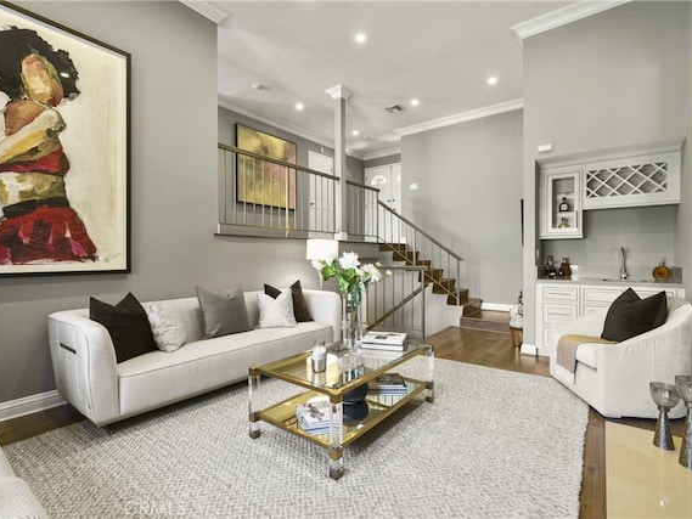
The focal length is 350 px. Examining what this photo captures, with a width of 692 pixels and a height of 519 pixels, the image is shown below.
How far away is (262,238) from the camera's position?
424 centimetres

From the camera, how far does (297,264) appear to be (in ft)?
15.3

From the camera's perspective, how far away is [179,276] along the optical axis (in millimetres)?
3399

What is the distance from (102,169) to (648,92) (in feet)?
16.2

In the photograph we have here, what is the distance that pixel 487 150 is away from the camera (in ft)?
20.2

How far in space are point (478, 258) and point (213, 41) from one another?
202 inches

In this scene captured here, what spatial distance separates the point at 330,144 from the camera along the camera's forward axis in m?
7.77

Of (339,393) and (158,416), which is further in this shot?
(158,416)

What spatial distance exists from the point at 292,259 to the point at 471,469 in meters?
3.32

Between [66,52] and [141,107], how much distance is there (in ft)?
1.95

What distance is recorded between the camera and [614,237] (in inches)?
165

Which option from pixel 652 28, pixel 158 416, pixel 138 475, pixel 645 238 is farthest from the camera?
pixel 645 238

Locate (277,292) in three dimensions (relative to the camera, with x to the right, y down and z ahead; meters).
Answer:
(-0.72, 0.35, 3.69)

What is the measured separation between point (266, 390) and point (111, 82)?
2853 millimetres

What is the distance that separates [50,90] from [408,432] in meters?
3.46

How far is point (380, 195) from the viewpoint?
333 inches

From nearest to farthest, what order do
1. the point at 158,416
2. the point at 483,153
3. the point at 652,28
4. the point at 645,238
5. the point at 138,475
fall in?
the point at 138,475
the point at 158,416
the point at 652,28
the point at 645,238
the point at 483,153

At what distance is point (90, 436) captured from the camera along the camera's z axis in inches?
83.6

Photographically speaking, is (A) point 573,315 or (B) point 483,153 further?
(B) point 483,153

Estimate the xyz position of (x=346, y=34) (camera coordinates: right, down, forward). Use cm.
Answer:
(0, -260, 404)

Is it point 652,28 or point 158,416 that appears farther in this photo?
point 652,28

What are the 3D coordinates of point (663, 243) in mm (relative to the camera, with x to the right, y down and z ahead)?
(3551, -177, 3923)

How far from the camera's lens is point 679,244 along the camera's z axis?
11.5 feet
